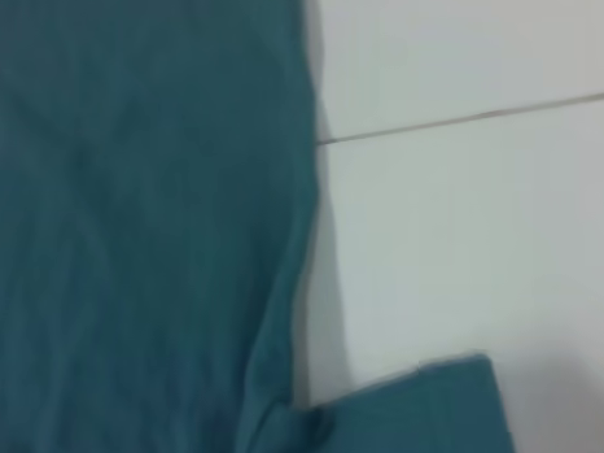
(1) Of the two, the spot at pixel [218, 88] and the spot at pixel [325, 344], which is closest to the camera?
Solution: The spot at pixel [325, 344]
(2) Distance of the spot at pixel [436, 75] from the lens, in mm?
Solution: 352 millimetres
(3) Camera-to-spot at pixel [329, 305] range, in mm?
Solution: 296 millimetres
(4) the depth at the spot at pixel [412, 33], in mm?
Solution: 371 millimetres
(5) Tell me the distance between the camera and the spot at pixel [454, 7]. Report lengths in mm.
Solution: 375 millimetres
